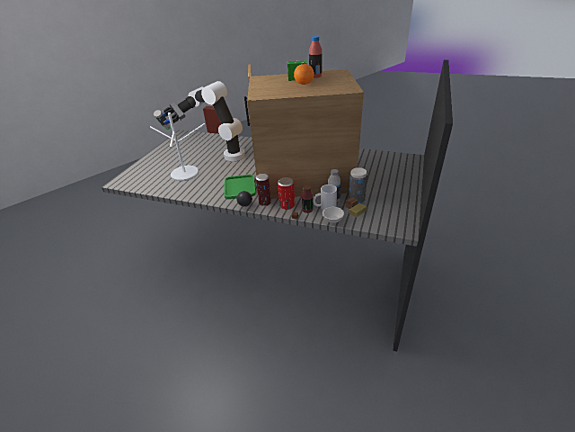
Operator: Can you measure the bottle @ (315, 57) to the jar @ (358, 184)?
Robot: About 0.53 m.
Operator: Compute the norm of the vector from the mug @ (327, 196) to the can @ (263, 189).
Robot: About 0.26 m.
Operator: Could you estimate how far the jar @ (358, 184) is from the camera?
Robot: About 1.42 m.
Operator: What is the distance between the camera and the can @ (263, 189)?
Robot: About 1.45 m.
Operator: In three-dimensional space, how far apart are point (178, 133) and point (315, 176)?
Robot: About 1.08 m.
